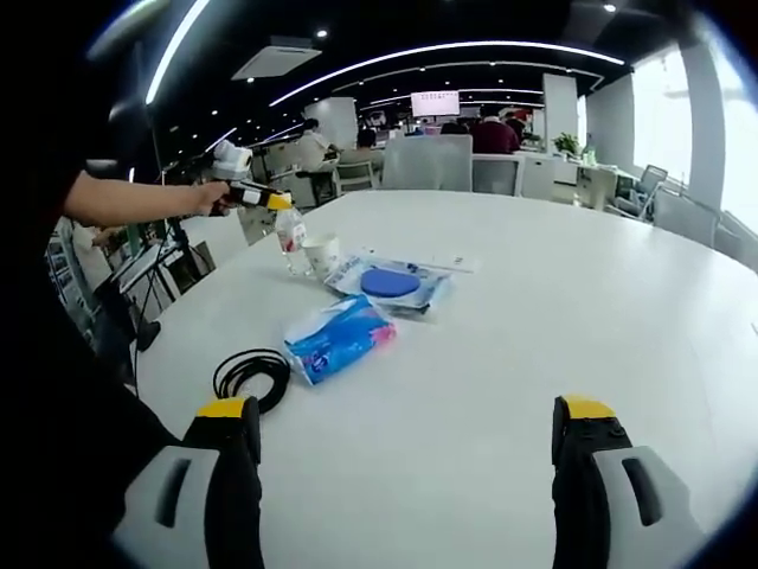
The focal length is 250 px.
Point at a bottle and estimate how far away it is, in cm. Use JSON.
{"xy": [288, 225], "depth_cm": 44.8}
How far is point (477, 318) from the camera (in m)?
0.364
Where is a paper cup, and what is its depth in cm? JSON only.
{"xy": [322, 248], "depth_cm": 45.6}
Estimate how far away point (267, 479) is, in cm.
18.5
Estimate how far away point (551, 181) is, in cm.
256.3
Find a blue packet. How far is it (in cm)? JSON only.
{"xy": [329, 340], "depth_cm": 31.5}
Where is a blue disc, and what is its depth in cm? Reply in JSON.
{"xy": [383, 283], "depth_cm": 43.9}
